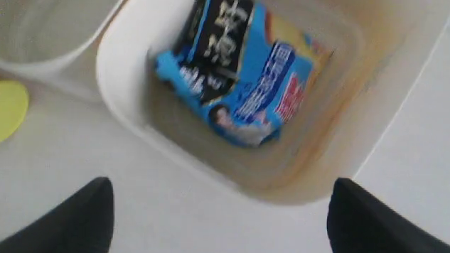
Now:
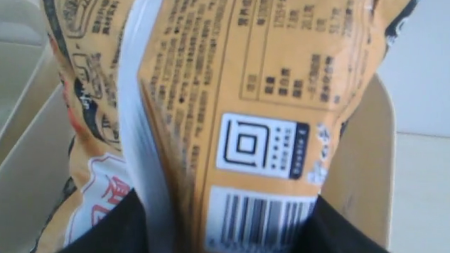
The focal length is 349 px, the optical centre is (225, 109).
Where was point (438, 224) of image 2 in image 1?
[449, 90]
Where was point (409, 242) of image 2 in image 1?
[422, 96]
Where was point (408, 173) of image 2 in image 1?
[442, 49]
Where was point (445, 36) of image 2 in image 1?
out of view
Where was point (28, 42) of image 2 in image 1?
out of view
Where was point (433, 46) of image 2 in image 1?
out of view
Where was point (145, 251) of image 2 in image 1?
on the gripper
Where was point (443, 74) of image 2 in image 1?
out of view
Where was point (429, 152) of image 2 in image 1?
out of view
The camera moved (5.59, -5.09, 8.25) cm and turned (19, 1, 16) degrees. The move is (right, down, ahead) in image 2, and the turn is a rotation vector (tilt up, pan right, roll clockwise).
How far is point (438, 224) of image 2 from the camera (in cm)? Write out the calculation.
Same point in image 1: (449, 90)
Lens distortion: small
Corrected for the turn = (449, 90) rotated by (-19, -1, -16) degrees = (444, 145)
Shift in y = 145 − 224 = -79 px
Pixels from centre = 145 − 109 = 36 px
Depth = (focal length × move down − pixels from centre × move ahead) / shift = (349 × (-5.09) − 36 × 8.25) / (-79) = (-1776.41 − 297) / (-79) = -2073.41 / (-79) = 26.2 cm
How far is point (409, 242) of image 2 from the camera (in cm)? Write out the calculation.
Same point in image 1: (422, 96)
Lens distortion: small
Corrected for the turn = (422, 96) rotated by (-19, -1, -16) degrees = (422, 158)
Shift in y = 158 − 242 = -84 px
Pixels from centre = 158 − 109 = 49 px
Depth = (focal length × move down − pixels from centre × move ahead) / shift = (349 × (-5.09) − 49 × 8.25) / (-84) = (-1776.41 − 404.25) / (-84) = -2180.66 / (-84) = 26.0 cm
